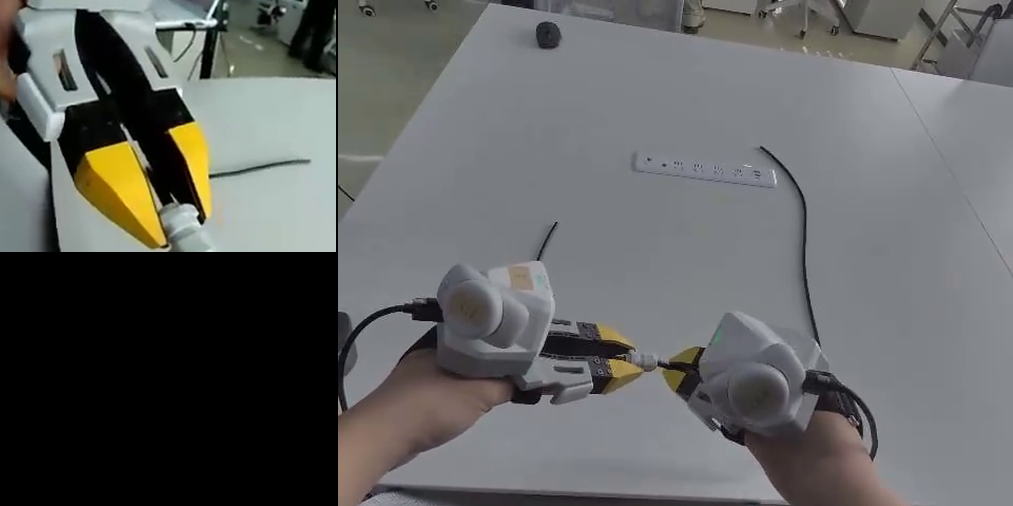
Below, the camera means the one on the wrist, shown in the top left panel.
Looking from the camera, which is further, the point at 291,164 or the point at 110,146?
the point at 291,164

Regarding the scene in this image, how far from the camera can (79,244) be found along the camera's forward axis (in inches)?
10.69

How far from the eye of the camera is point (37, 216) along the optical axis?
0.977 feet

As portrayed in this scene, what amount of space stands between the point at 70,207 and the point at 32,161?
0.094 meters

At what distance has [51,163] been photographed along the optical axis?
1.255 ft

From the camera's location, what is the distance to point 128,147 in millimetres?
113

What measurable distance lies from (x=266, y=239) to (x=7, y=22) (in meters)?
0.327

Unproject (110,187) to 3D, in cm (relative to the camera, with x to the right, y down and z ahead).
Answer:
(-2.3, 2.3, 10.3)

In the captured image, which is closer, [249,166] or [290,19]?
[249,166]

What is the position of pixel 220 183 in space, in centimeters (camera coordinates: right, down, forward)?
(7.2, 7.9, 36.2)

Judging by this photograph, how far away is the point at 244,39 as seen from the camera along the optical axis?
371.6cm

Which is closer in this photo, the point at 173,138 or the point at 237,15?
the point at 173,138

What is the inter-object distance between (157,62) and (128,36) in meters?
0.024

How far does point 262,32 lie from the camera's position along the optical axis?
4067mm

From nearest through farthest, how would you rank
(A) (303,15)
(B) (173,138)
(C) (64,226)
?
1. (B) (173,138)
2. (C) (64,226)
3. (A) (303,15)

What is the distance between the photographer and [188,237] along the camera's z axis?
0.107 metres

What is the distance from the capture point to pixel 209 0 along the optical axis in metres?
0.537

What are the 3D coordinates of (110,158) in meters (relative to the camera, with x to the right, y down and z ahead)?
(-0.023, 0.012, 0.107)

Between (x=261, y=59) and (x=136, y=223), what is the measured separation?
328.3cm

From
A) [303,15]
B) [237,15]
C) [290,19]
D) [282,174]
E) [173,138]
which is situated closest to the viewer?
[173,138]

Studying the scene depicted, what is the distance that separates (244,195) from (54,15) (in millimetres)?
313

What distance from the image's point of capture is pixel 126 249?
272mm

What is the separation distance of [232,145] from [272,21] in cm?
411.2
